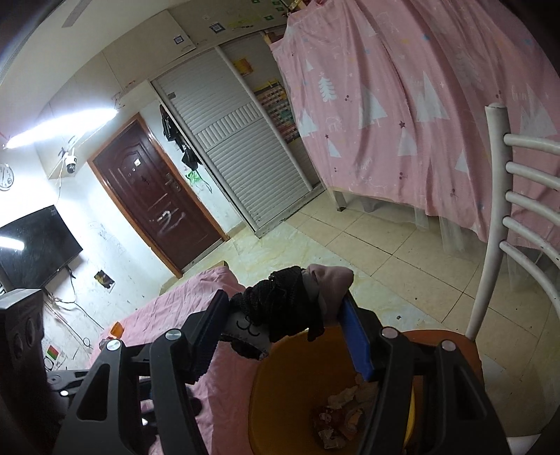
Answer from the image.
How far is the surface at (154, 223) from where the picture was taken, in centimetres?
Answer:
about 235.9 centimetres
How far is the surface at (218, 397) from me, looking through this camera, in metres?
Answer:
about 0.165 metres
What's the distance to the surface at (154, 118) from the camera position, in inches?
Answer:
about 75.2 inches
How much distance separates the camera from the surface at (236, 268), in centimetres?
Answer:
about 201.3 centimetres
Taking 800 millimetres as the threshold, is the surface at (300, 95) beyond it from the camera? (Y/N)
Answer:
Y
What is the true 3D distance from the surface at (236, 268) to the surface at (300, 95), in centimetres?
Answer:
about 159.5 centimetres
